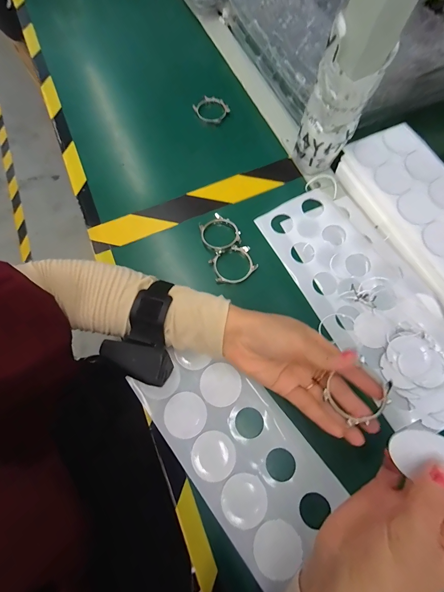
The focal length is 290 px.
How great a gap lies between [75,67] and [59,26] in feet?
0.26

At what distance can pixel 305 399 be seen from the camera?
0.26 m

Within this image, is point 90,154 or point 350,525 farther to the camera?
point 90,154

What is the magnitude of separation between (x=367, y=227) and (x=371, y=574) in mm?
324

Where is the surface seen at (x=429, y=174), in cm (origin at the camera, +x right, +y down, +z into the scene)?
(25.8, -15.4, 35.5)

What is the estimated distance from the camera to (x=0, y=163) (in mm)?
1267

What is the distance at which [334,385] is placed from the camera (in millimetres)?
270

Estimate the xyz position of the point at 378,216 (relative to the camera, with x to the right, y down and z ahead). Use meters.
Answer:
(0.195, -0.102, 0.358)

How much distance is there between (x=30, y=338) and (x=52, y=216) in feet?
4.01

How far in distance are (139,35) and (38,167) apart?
0.90 m

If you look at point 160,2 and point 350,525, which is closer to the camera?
point 350,525

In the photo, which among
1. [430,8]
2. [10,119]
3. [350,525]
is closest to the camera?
[350,525]

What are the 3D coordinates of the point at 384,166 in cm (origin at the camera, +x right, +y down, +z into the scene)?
(20.5, -16.6, 35.8)

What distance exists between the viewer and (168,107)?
700mm

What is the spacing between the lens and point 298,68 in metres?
0.36

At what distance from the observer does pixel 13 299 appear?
0.21 m

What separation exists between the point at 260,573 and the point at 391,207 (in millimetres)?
398

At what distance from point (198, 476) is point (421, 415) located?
233 millimetres

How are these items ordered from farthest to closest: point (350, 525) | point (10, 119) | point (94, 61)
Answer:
point (10, 119) → point (94, 61) → point (350, 525)

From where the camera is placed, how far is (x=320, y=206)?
37.5 cm

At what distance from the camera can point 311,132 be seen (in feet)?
1.10

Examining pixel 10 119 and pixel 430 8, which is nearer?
pixel 430 8

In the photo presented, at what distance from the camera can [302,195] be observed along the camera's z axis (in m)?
0.38
